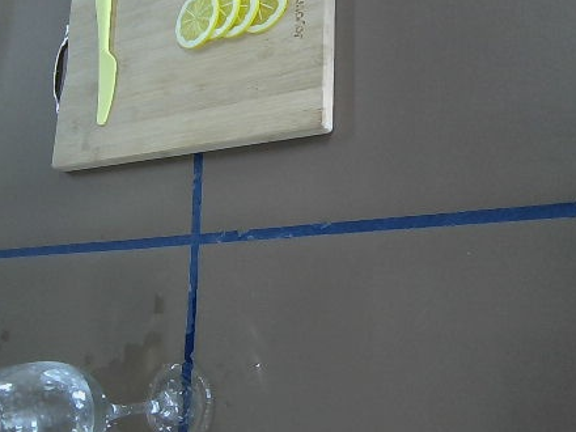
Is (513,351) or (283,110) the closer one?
(513,351)

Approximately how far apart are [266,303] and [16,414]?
20.7 centimetres

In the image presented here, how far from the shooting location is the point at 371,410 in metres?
0.45

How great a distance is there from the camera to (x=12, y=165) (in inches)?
28.27

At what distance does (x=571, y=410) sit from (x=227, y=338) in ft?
0.89

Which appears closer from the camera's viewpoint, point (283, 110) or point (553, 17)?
point (553, 17)

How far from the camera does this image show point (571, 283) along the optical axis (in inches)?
15.73

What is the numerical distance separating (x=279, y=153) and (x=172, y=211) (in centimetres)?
12.5

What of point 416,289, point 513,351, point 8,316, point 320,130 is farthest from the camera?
point 8,316

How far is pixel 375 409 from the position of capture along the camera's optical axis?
45.1cm

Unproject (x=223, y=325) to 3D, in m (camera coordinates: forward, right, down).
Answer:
(0.528, -0.056, 0.095)

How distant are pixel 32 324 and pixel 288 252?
317mm

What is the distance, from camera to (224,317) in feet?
1.74

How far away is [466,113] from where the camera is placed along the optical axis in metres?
0.46

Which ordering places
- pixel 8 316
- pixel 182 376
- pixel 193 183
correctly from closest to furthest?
pixel 182 376 → pixel 193 183 → pixel 8 316

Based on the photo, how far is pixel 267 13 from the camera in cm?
54.0

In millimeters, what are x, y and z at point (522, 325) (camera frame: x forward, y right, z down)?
(410, 158, 74)

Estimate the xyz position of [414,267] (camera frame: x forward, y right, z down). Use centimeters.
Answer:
(45.4, 9.4, 3.9)

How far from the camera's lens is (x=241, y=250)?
53.3cm

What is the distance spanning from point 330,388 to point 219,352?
0.355 ft

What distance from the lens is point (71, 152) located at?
0.64m

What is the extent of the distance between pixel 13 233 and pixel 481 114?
527 mm
